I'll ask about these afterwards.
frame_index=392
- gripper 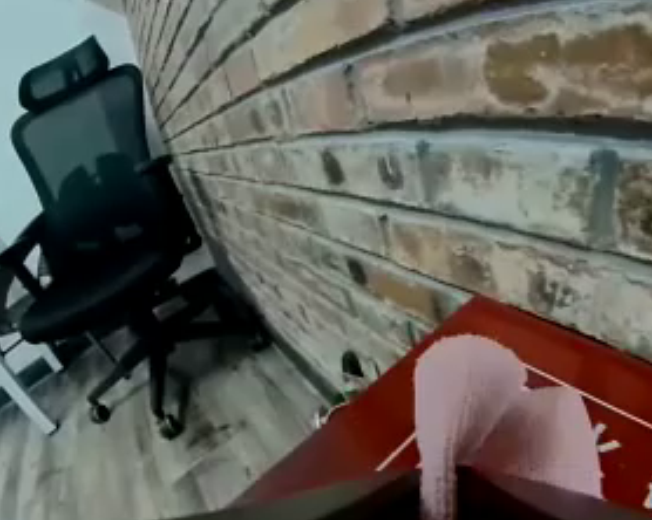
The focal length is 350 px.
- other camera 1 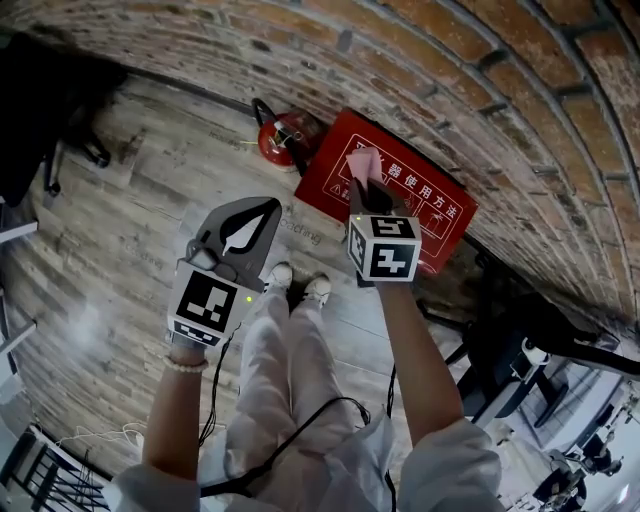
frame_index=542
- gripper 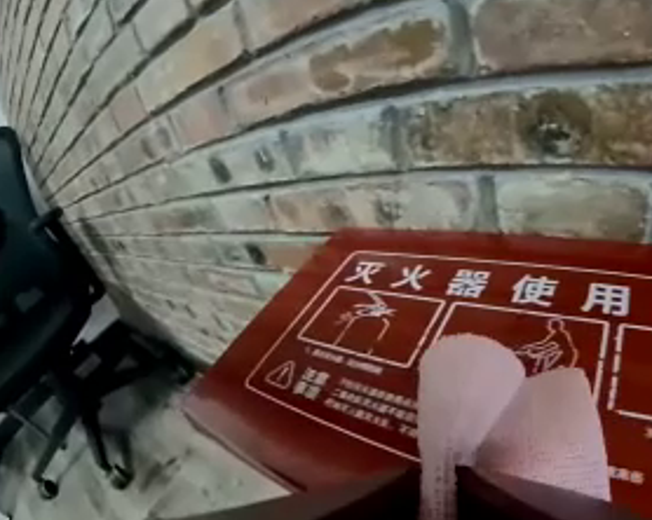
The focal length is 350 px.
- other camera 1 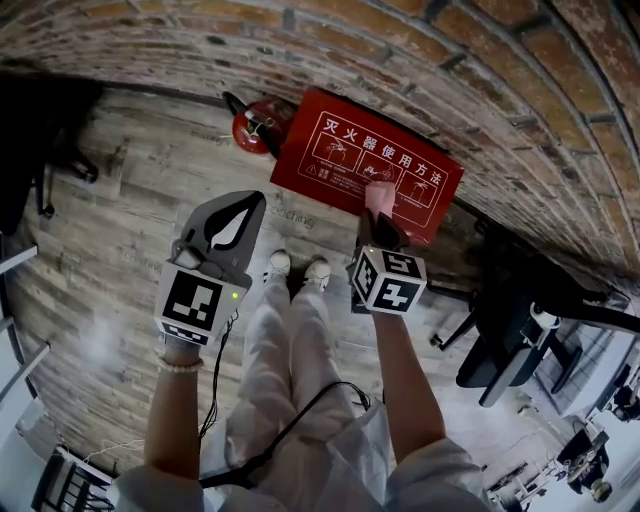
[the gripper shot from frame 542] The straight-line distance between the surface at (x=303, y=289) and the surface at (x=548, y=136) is 194 millimeters.
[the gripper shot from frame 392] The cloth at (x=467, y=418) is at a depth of 95 millimeters.
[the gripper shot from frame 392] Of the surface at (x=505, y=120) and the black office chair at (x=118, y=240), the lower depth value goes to the surface at (x=505, y=120).
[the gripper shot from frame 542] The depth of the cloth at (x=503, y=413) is 94 millimeters.
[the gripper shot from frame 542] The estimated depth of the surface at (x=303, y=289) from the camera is 264 millimeters.
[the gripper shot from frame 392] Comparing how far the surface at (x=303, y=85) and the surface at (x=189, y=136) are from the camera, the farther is the surface at (x=189, y=136).
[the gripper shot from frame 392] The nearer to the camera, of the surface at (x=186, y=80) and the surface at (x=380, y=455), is the surface at (x=380, y=455).
